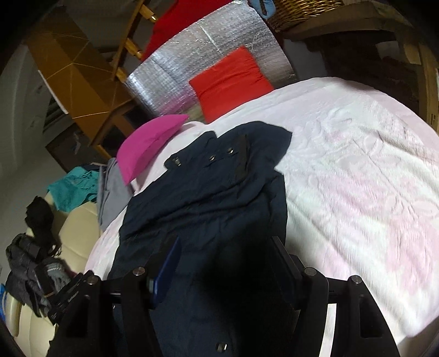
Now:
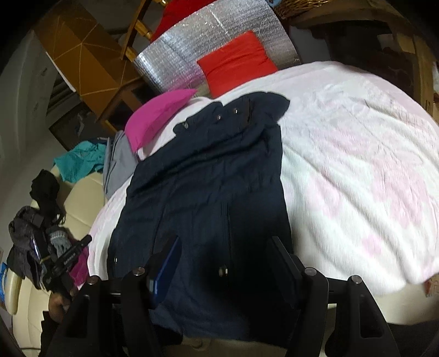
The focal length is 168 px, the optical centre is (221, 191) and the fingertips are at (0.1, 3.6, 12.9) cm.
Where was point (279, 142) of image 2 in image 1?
[283, 203]
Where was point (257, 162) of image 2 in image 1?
[257, 228]
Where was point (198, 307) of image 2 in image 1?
out of view
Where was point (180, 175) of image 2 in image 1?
[172, 226]
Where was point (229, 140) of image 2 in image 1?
[224, 191]
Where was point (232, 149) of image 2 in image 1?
[228, 206]
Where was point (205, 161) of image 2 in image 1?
[198, 214]
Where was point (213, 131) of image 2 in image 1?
[205, 179]
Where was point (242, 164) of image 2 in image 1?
[240, 227]
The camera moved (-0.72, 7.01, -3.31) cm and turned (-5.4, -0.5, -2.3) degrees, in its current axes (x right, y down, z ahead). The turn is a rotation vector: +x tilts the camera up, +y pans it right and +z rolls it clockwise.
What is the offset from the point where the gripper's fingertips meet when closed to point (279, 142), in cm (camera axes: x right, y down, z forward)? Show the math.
In image 1: (283, 203)
Lens distortion: too large to triangulate
Depth by eye: about 23.3 cm
Right of the camera: about 8.5 cm
Down from the camera: about -7.3 cm
Offset = (right, down, depth) - fingertips = (8.5, -7.3, 23.3) - (0.1, 3.6, 12.9) = (8.4, -10.9, 10.4) cm
Is that point where the fingertips would close? no
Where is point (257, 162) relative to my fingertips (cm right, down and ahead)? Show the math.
In image 1: (257, 228)
Lens distortion: small
Without the rotation = (257, 228) rotated by (5.4, 0.5, 2.3) degrees = (257, 213)
Shift in y = 213 - 162 = 51 px
Pixels from centre = 213 - 191 = 22 px
Depth = (focal length * move down - pixels from centre * move ahead) / shift = (168 * 7.01 - 22 * (-3.31)) / 51 = (1177.68 - (-72.82)) / 51 = 1250.5 / 51 = 24.5 cm
Right of the camera: about 5.3 cm
Down from the camera: about -4.4 cm
Offset = (right, down, depth) - fingertips = (5.3, -4.4, 24.5) - (0.1, 3.6, 12.9) = (5.2, -8.0, 11.6) cm
Is that point where the fingertips would close? no
